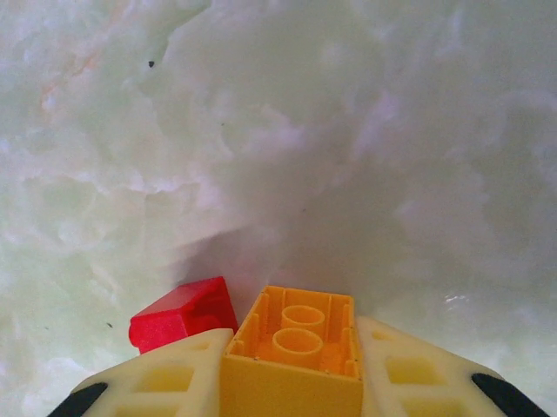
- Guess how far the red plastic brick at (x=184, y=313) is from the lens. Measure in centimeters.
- Somewhere near 10.1 cm.
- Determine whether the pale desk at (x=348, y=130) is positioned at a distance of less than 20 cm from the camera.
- yes
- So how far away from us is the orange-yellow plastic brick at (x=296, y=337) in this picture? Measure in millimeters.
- Roughly 85 mm.
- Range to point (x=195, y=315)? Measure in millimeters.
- The camera is 107 mm from point (x=195, y=315).
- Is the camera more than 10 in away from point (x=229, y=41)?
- no
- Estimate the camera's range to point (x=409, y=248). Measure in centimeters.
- 11.1 cm, roughly.
